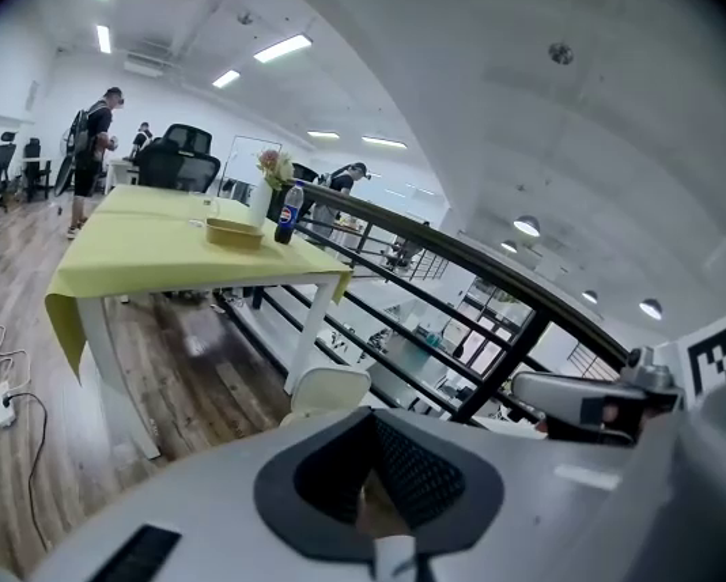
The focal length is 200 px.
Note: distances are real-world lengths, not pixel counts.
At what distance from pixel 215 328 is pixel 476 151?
404.4cm

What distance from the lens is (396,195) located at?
506.2 centimetres

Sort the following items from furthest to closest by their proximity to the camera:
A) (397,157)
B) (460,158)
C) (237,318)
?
1. (397,157)
2. (460,158)
3. (237,318)

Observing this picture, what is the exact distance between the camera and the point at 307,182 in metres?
1.03

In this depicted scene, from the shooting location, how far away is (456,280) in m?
6.00

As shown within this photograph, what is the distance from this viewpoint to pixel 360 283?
3.08 m

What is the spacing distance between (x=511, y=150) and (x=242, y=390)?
4.48 metres

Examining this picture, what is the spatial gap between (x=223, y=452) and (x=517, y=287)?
779mm

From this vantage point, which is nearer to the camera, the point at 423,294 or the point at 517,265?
the point at 423,294

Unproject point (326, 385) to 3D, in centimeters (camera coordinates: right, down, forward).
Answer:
(-9.3, 24.1, 48.7)

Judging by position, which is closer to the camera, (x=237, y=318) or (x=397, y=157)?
(x=237, y=318)

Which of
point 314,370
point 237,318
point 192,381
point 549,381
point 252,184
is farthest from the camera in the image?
point 252,184

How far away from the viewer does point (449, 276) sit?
235.32 inches

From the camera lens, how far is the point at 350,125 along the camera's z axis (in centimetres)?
426.4

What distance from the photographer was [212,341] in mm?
1074

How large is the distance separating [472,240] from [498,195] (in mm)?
2414

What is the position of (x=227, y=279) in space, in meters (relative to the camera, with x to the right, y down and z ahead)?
(-0.303, -0.030, 0.414)

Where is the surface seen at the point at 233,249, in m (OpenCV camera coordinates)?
(-0.342, -0.114, 0.490)

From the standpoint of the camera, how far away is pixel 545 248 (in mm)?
4493

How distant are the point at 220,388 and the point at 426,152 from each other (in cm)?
330.4

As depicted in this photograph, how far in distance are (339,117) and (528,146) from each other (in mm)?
3971

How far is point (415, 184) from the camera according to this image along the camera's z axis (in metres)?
4.82

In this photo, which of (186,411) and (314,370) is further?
(186,411)
